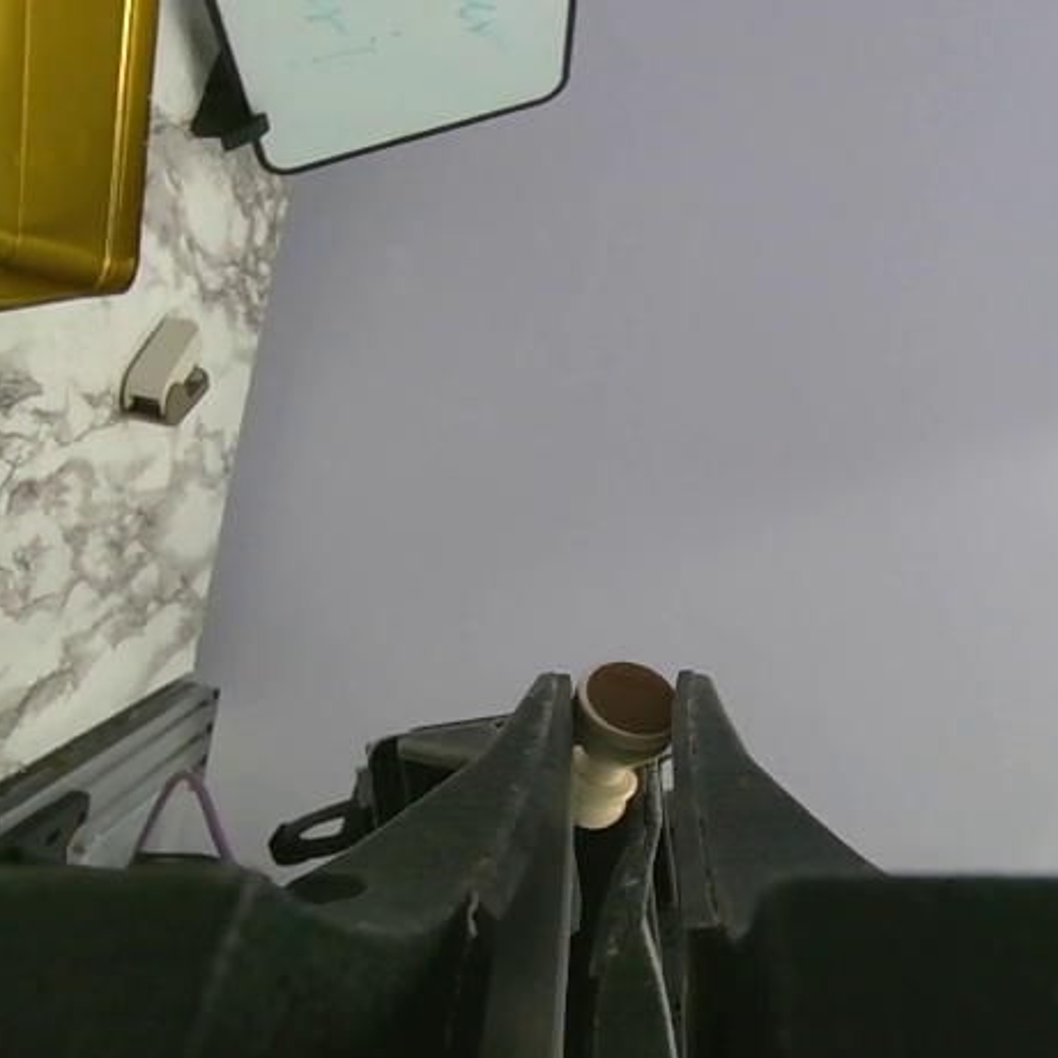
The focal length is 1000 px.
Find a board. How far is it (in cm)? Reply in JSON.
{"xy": [366, 74], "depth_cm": 58.7}
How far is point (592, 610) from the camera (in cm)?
85.1
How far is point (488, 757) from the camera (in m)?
0.10
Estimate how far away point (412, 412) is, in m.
0.81
